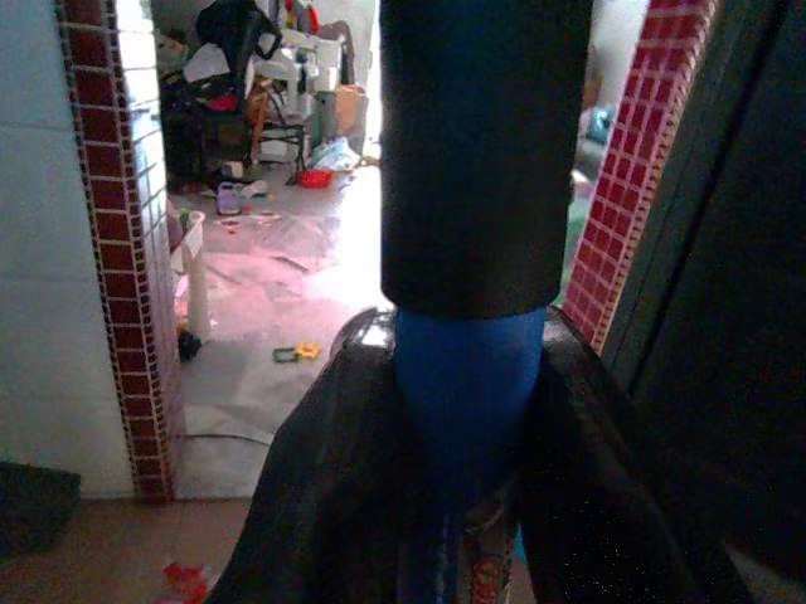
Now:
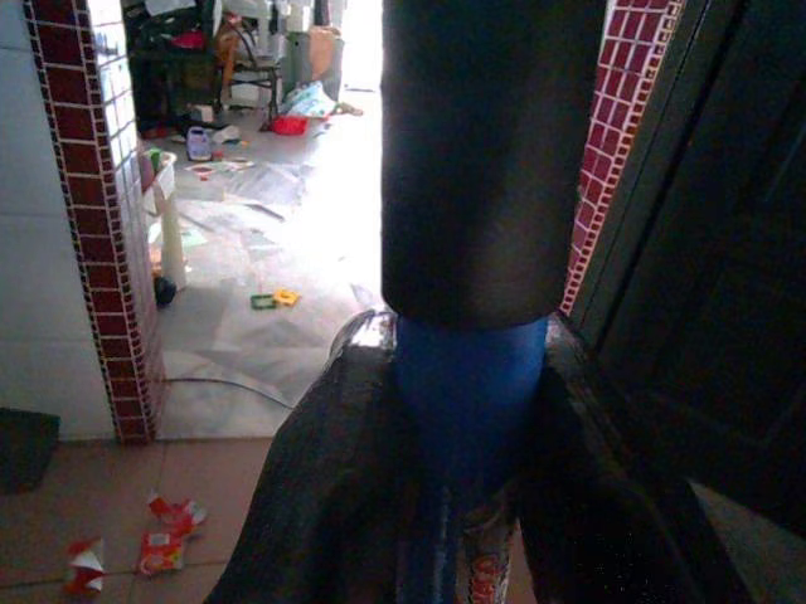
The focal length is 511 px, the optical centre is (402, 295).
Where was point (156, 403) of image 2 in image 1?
[176, 460]
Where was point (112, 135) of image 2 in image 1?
[143, 203]
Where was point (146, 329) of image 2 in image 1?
[169, 386]
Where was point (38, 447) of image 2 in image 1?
[58, 506]
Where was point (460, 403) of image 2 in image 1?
on the gripper
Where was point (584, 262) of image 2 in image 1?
[608, 319]
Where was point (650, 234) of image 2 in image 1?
[675, 291]
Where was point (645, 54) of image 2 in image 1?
[661, 116]
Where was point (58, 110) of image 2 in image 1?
[94, 182]
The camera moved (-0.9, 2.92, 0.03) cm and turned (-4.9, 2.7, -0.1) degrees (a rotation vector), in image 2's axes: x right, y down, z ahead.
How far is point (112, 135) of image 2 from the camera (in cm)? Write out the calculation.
In image 1: (143, 203)
Lens distortion: small
With the camera's turn undone = (143, 203) rotated by (4.9, -2.7, 0.1) degrees = (107, 154)
Disparity in y = 154 − 135 = 19 px
Pixels from centre = 154 − 295 = -141 px
Depth = (focal length × move down − pixels from centre × move ahead) / disparity = (511 × 2.92 − (-141) × 0.03) / 19 = (1492.12 − (-4.23)) / 19 = 1496.35 / 19 = 78.8 cm
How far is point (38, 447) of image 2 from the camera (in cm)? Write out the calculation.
In image 1: (58, 506)
Lens distortion: small
With the camera's turn undone = (58, 506) rotated by (4.9, -2.7, 0.1) degrees = (33, 462)
Disparity in y = 462 − 447 = 15 px
Pixels from centre = 462 − 295 = 167 px
Depth = (focal length × move down − pixels from centre × move ahead) / disparity = (511 × 2.92 − 167 × 0.03) / 15 = (1492.12 − 5.01) / 15 = 1487.11 / 15 = 99.1 cm
